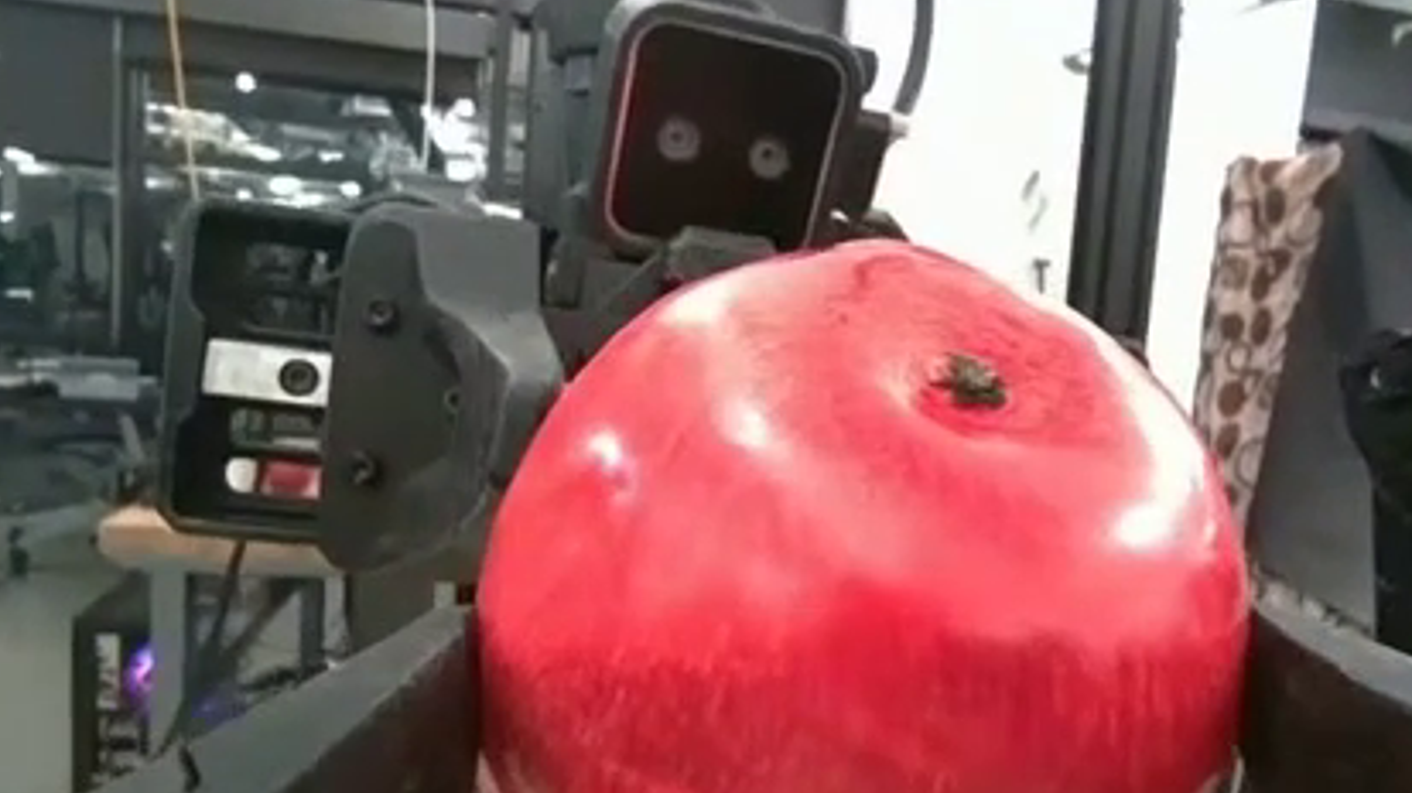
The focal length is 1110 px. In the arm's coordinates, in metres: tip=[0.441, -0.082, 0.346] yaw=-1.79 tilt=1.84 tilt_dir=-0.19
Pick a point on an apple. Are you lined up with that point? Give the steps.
Apple: pixel (863, 647)
Spot straight below the gripper: (852, 662)
Offset right in the picture ≈ -0.001 m
Offset up in the picture ≈ -0.022 m
Picture right, in the arm's axes = (cos(yaw), sin(yaw)) = (cos(-1.79), sin(-1.79)) = (-0.217, -0.976)
Picture up, in the arm's axes = (-sin(yaw), cos(yaw)) = (0.976, -0.217)
Move = offset right × picture right + offset up × picture up = -0.001 × (-0.217, -0.976) + (-0.022) × (0.976, -0.217) = (-0.021, 0.006) m
Goal = tip + move = (0.441, -0.082) + (-0.021, 0.006) = (0.420, -0.076) m
Distance to move = √((-0.021)² + 0.006²) = 0.022 m
Lined up (within 0.02 m)? 0.022 ≥ 0.02, so no
